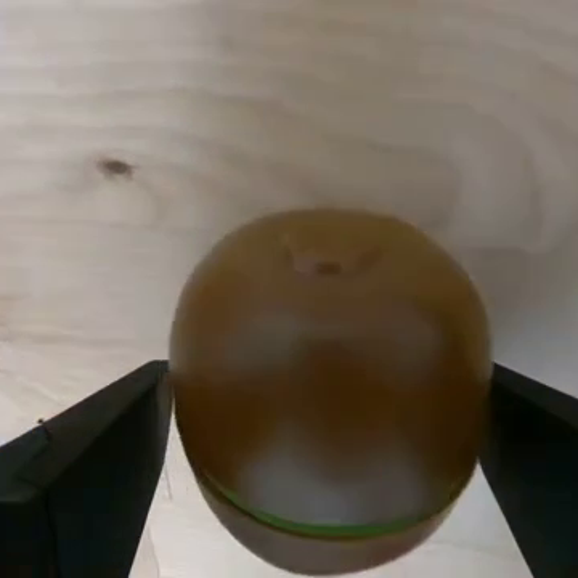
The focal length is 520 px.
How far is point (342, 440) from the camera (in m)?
0.076
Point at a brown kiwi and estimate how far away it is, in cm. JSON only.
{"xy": [329, 394], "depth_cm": 7.6}
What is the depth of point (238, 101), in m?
0.091
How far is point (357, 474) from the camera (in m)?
0.076
